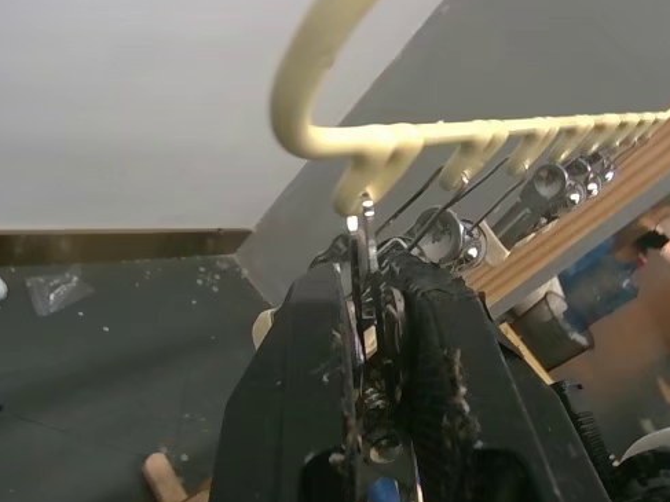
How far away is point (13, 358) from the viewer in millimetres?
917

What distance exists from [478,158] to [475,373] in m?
0.062

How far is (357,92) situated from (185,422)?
0.739 m

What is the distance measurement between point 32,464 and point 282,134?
0.967 m

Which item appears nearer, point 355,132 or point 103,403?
point 355,132

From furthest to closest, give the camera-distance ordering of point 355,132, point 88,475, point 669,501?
point 88,475
point 669,501
point 355,132

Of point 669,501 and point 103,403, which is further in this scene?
point 103,403

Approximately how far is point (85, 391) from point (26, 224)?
0.312m

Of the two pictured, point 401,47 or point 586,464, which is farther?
point 401,47

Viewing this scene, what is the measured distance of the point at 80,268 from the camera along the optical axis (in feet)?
3.596

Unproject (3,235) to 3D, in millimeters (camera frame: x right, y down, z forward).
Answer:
(-584, -27, 938)

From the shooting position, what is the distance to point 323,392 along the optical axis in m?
0.064

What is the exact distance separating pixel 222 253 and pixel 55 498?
0.676 m

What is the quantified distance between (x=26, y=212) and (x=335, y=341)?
3.298 feet

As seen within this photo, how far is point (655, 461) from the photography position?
191 mm

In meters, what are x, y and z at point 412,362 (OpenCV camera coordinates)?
(0.011, 0.016, 0.081)

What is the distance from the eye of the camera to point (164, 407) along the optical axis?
102.9cm

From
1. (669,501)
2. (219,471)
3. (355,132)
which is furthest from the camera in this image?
(669,501)

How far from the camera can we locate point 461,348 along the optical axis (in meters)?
0.069

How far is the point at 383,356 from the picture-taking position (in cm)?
8.7

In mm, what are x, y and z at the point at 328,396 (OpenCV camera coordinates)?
(-1, 17, 64)

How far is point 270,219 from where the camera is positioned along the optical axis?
1.339 meters

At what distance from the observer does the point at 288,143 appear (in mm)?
85
